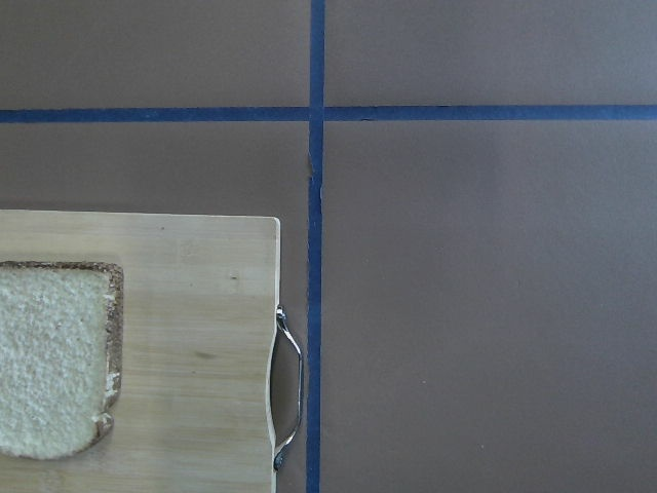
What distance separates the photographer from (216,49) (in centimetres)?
34.8

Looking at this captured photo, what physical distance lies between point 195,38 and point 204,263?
6.50 inches

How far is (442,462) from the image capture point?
34.6 centimetres

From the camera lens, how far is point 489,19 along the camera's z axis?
33.8cm

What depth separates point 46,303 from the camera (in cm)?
33.9

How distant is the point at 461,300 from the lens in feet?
1.127

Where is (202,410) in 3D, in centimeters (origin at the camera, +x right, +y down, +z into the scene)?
(-9.1, 11.9, 34.0)

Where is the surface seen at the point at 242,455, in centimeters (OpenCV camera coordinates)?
(-6.2, 15.1, 34.1)

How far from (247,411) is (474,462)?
0.553 feet

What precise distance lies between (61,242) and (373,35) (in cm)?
27.1

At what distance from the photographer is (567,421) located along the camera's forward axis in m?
0.341

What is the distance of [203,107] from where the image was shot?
1.144 ft

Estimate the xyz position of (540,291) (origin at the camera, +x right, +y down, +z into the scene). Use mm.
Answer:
(151, 33, 341)

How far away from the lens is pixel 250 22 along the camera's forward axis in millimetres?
346

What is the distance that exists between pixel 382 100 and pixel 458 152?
6.6 cm

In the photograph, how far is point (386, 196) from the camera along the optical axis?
1.129 ft

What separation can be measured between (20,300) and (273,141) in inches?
8.51

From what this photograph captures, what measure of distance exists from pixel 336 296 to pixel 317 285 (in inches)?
0.62
